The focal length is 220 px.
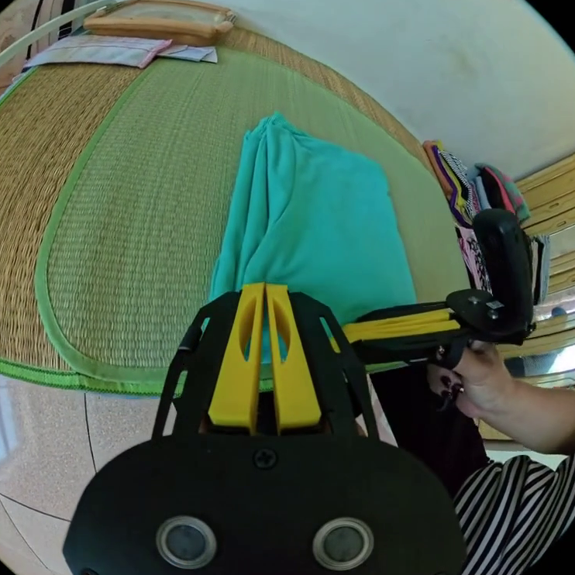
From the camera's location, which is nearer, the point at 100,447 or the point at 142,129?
the point at 142,129

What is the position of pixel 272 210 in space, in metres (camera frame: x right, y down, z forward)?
(-0.024, -0.129, 0.353)

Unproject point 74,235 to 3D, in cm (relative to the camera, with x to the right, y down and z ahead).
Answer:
(-31.0, -8.0, 22.0)

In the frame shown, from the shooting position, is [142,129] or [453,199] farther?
[453,199]

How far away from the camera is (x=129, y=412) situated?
0.819m

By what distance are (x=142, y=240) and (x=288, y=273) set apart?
23.0 centimetres

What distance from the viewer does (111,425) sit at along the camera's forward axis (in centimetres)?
74.4

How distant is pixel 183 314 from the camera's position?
287 mm

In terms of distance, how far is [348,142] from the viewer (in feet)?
2.244

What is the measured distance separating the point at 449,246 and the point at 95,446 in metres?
2.157

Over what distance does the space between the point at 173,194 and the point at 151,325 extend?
22.4cm

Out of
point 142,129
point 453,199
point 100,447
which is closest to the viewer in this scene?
point 142,129

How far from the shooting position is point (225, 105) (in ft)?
1.475

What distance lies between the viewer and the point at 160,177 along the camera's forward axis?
1.048ft

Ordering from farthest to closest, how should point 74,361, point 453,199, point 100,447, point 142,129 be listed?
1. point 453,199
2. point 100,447
3. point 142,129
4. point 74,361

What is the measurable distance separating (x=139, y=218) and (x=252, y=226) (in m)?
0.183

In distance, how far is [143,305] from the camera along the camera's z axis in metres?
0.262

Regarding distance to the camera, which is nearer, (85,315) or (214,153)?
(85,315)

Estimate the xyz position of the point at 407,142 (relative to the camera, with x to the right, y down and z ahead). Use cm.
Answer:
(81.3, -95.0, 115.7)

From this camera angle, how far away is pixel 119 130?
28.7cm

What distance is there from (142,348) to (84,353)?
0.081 meters

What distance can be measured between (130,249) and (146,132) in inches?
10.55

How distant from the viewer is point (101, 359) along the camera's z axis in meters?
0.209
